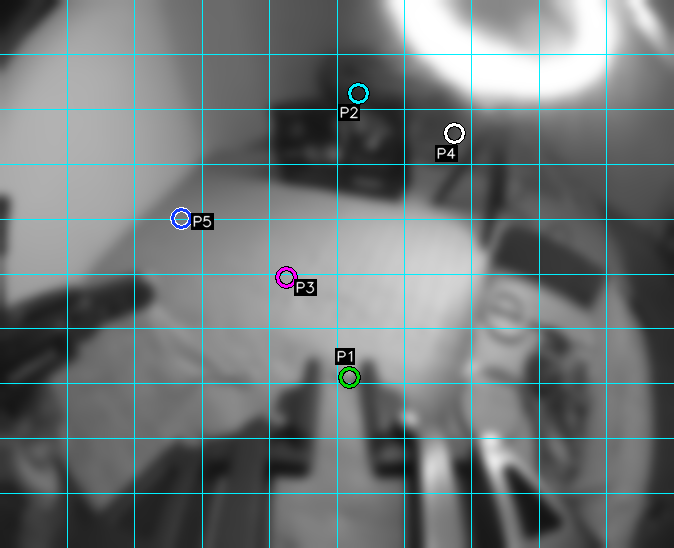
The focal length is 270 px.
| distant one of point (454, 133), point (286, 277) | point (454, 133) |
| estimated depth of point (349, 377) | 11.9 centimeters |
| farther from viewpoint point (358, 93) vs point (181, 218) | point (358, 93) |
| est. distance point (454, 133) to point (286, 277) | 74.6 centimeters |
